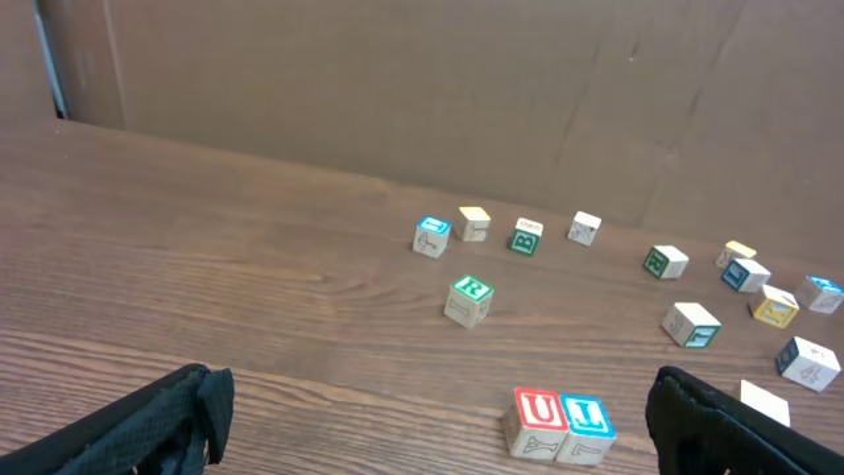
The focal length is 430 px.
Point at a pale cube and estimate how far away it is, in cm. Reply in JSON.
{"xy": [807, 362], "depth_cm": 37.4}
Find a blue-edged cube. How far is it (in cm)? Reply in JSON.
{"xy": [590, 440], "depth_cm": 26.3}
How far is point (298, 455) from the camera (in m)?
0.25
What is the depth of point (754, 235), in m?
0.63
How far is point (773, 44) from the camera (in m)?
0.50
